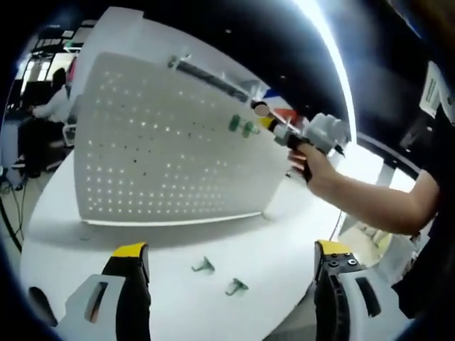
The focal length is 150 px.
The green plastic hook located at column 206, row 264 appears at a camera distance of 12.1 inches.
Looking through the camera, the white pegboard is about 10.7 inches away.
